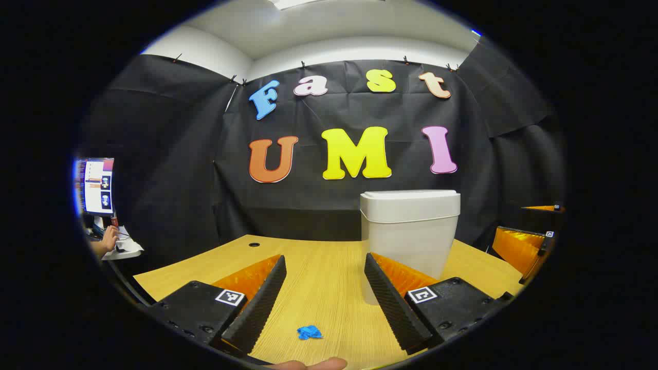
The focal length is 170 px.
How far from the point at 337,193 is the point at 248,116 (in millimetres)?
763

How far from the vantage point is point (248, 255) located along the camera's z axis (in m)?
0.506

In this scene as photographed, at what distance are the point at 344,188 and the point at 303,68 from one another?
0.995 metres

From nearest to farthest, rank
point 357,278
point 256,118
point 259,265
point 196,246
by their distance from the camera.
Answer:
point 259,265
point 357,278
point 196,246
point 256,118

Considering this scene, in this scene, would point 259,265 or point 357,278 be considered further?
point 357,278

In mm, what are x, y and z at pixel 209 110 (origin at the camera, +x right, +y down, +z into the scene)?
(-724, -560, 718)

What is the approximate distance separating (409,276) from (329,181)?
0.690 meters

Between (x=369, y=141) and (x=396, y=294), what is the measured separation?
769 millimetres

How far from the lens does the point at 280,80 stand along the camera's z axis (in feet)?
2.793

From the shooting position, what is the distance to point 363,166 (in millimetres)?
744

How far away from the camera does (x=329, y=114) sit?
2.627 ft

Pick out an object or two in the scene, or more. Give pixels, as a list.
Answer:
- small blue crumpled paper (309,333)

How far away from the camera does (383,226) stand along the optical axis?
0.761 feet

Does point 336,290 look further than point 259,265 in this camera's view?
Yes

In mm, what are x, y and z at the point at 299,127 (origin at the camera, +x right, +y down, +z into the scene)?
(-142, -377, 822)

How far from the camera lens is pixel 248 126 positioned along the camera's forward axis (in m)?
0.845

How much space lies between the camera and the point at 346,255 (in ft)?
1.788

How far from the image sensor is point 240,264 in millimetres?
421
